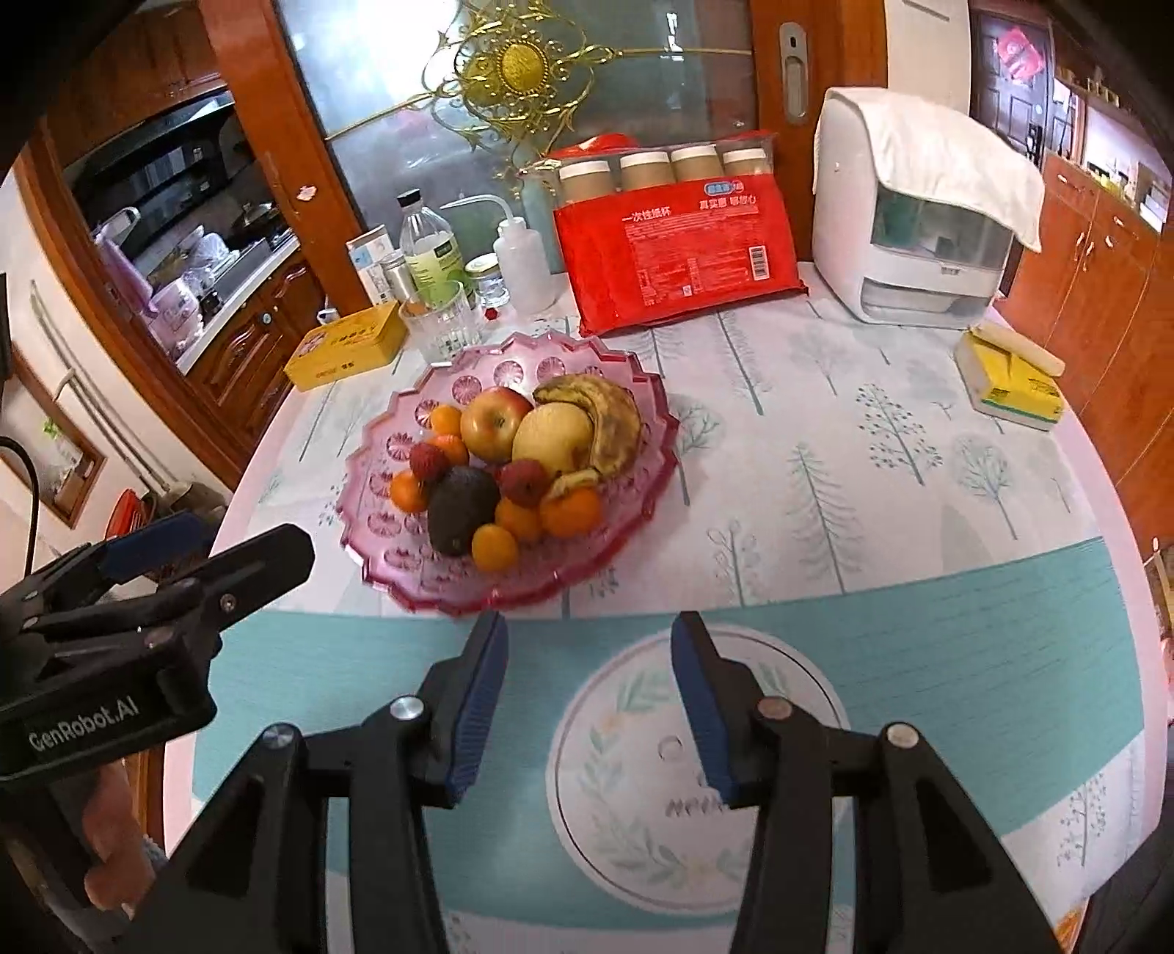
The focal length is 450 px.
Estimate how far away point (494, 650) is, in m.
0.10
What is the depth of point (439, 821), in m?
0.25
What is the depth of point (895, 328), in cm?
44.2
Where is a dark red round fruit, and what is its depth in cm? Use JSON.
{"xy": [430, 465], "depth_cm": 33.1}
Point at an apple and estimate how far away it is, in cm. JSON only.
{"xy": [491, 419], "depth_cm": 36.5}
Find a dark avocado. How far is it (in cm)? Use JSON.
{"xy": [467, 494], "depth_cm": 32.8}
